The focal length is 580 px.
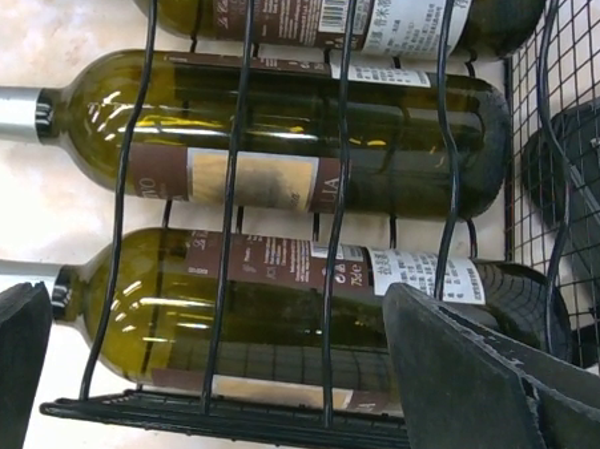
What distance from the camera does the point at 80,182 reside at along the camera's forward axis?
1.081 ft

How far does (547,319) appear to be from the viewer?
245 mm

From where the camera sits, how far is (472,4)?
0.291 metres

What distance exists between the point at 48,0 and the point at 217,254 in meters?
0.228

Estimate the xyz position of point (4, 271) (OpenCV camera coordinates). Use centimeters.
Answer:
(-13.8, 2.2, 25.4)

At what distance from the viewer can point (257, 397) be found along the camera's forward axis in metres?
0.247

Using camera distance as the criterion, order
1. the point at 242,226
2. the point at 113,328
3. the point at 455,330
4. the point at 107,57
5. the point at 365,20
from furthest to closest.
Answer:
1. the point at 242,226
2. the point at 365,20
3. the point at 107,57
4. the point at 113,328
5. the point at 455,330

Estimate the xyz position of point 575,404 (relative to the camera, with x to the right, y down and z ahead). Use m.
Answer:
(0.034, 0.022, 0.076)

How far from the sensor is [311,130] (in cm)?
26.3

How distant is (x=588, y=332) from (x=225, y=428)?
0.201 meters

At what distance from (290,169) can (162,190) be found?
0.063m

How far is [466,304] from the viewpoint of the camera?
25.2 centimetres

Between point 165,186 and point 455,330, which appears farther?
point 165,186

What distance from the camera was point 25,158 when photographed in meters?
0.330

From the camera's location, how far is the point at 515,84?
354 mm

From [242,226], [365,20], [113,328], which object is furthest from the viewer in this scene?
[242,226]

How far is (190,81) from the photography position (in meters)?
0.264

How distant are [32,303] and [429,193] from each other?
19.4 centimetres

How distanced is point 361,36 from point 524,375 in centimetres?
24.0

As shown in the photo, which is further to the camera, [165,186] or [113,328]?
[165,186]

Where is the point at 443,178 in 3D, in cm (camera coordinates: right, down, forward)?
(6.5, -2.1, 27.4)

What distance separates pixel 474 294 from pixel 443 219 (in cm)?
5.0

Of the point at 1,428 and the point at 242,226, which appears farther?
the point at 242,226
